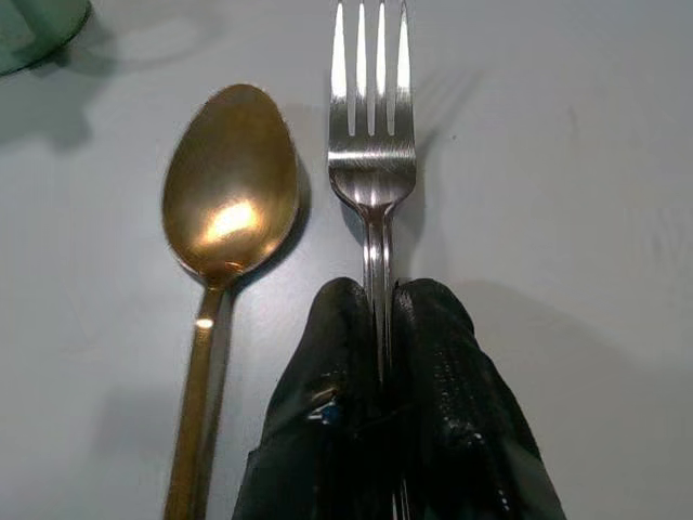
hey which is further back, the spot at pixel column 49, row 381 or the spot at pixel column 586, row 113 Answer: The spot at pixel column 586, row 113
distance camera the gold spoon at column 226, row 199
Use inches. Answer: 4.7 in
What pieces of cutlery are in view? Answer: A spoon and a fork
quick q: the spot at pixel column 14, row 254 farther from cam than the spot at pixel column 200, row 455? Answer: Yes
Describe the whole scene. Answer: A gold spoon and a silver fork are side by side over a plain pale grey surface, with two black gripper fingers on either side of the fork's handle. Part of a green object shows in the top left corner.
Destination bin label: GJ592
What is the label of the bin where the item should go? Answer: GJ592
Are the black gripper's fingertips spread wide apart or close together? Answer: Close together
